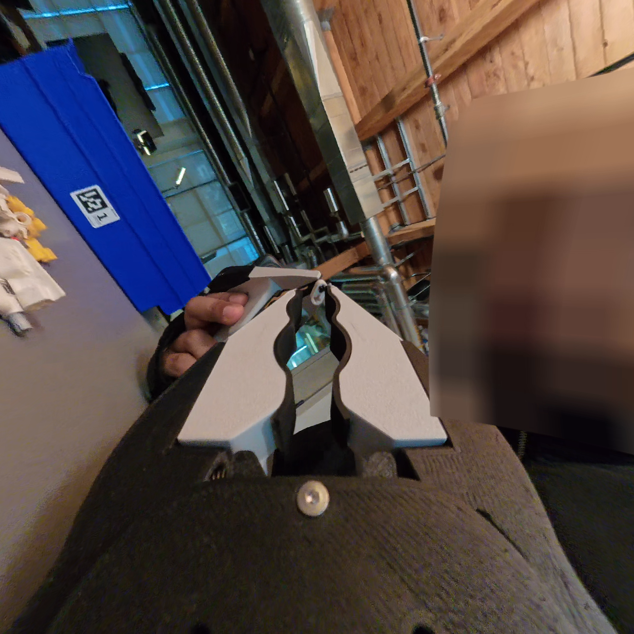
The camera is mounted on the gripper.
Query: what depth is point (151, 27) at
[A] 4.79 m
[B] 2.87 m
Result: A
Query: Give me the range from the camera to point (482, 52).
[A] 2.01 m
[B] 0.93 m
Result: A
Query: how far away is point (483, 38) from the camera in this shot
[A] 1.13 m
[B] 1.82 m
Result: B
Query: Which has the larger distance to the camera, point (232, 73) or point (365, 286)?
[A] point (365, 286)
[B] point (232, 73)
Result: B
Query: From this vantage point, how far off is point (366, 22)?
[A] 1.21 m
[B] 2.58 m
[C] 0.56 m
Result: B
